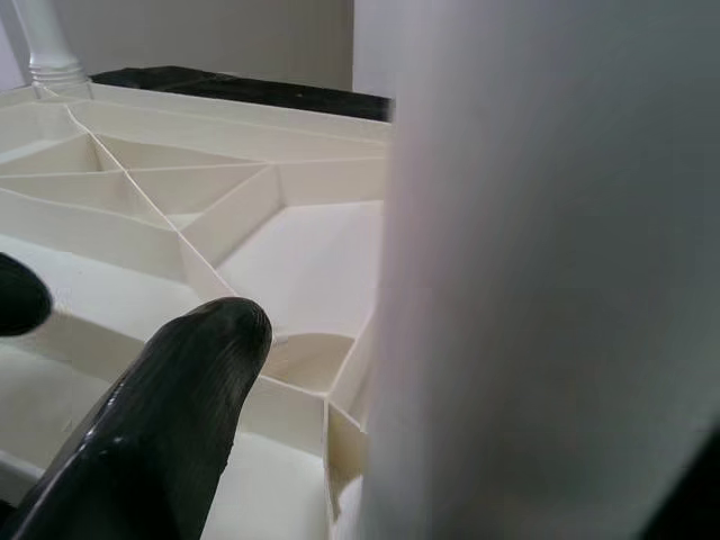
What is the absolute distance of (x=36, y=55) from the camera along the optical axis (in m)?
0.403

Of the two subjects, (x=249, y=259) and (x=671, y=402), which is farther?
(x=249, y=259)

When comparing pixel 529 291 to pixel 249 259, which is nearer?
pixel 529 291

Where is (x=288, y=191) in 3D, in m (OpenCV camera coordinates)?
(-0.043, -0.044, 0.274)

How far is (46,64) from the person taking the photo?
40.4cm

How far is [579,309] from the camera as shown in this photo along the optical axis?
52 millimetres

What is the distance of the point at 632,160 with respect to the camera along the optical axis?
1.77 inches

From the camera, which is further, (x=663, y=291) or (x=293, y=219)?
(x=293, y=219)

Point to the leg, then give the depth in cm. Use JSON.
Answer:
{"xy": [530, 281], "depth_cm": 5.4}

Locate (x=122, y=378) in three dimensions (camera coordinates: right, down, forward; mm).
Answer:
(-36, 17, 68)

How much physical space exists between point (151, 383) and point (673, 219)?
0.067 meters

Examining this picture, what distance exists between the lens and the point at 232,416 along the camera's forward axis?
77 millimetres

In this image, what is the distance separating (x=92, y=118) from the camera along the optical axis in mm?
351

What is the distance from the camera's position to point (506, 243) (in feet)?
0.181

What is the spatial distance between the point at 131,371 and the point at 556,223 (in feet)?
0.205

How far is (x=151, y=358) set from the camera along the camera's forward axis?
7.0cm

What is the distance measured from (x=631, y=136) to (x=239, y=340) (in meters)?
0.068

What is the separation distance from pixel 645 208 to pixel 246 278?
0.180 metres
